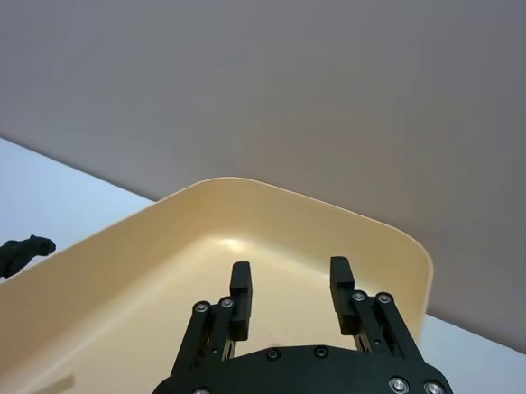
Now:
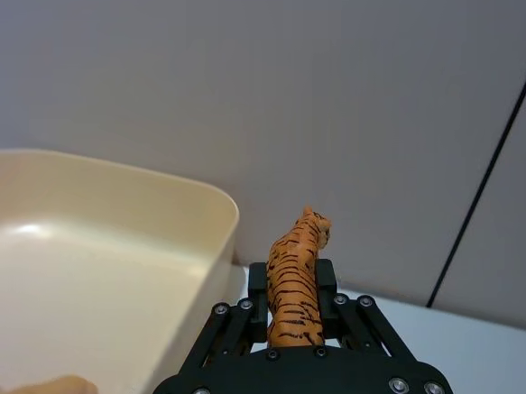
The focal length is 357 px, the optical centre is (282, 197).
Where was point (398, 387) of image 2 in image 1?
on the gripper
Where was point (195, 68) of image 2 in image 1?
[413, 125]
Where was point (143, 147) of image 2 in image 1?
[342, 187]
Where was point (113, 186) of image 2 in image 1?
[306, 216]
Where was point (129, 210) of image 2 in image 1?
[315, 239]
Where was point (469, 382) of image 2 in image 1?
out of view
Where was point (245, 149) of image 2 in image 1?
[446, 202]
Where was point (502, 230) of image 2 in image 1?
out of view
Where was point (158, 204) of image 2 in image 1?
[344, 238]
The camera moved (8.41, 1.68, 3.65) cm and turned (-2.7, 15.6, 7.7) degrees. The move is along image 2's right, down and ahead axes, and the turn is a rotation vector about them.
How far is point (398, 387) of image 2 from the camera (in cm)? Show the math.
Same point in image 1: it moves with the camera, so can't triangulate
Estimated depth ≈ 10.6 cm
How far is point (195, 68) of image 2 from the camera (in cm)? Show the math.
Same point in image 1: (413, 125)
Lens distortion: small
Without the rotation = (413, 125) rotated by (2.7, -15.6, -7.7) degrees = (300, 102)
Disparity in x = 300 − 195 = 105 px
Pixels from centre = 300 − 282 = 18 px
Depth = (focal length × move right − pixels from centre × move ahead) ÷ disparity = (357 × 8.41 − 18 × 3.65) ÷ 105 = (3002.37 − 65.7) ÷ 105 = 2936.67 ÷ 105 = 28.0 cm
